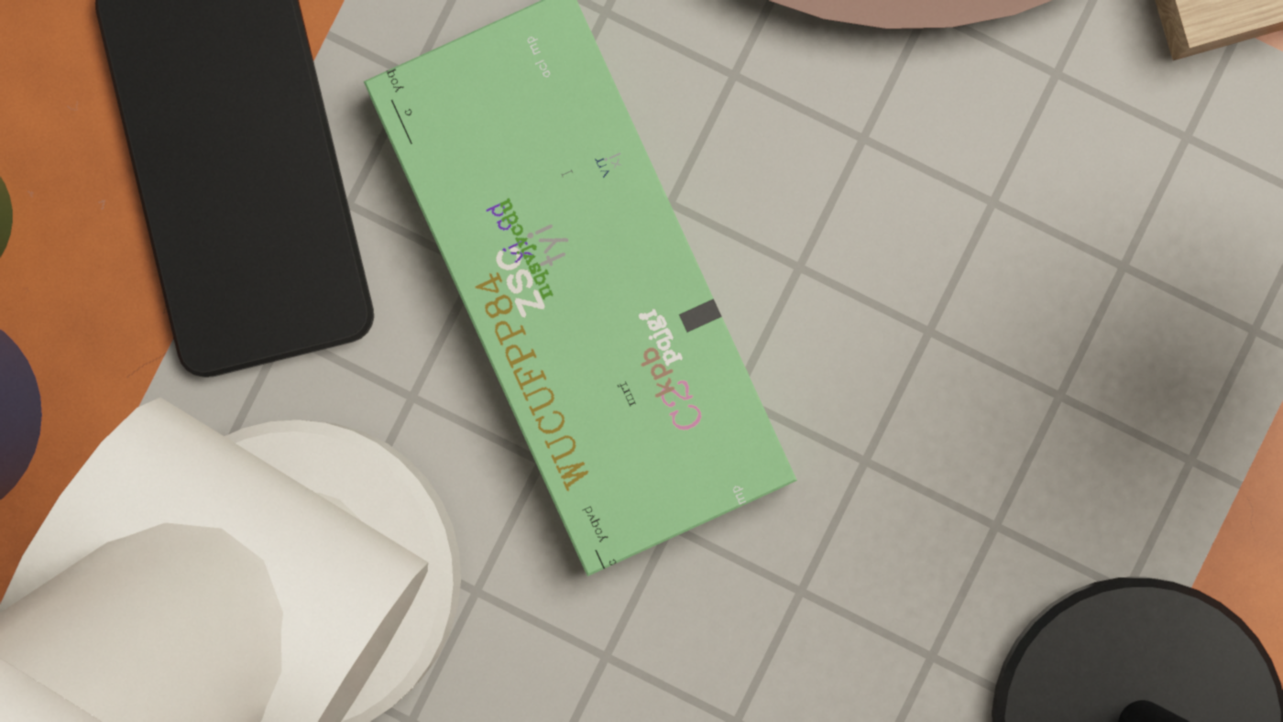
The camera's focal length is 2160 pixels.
(1) What's the distance to the box near (579, 282) from the camera position? Reply in plain English.
Solution: Its depth is about 747 millimeters.
(2) distance camera pixel (727, 430)
Reply in plain English.
Solution: 744 millimeters, roughly.
(3) How far back from the lens is pixel (198, 262)? Reply in plain English.
Solution: Roughly 765 millimeters from the viewpoint.
(4) Based on this photo, what's the distance between the box near (579, 282) and pixel (198, 262)? Reply in plain English.
Solution: Just about 137 millimeters.
(5) Less than 300 millimeters from the camera: is that where pixel (197, 31) is?
Solution: No
(6) Estimate, in the real 3D scene, the distance from pixel (586, 484) to pixel (797, 526). Reply in plain English.
Solution: I'd say 79 millimeters.
(7) depth from camera for pixel (797, 526)
Reply in plain English.
Solution: That's 765 millimeters.
(8) In this picture, how far from the camera is pixel (625, 277)? Reply in plain English.
Solution: The camera is 747 millimeters from pixel (625, 277).
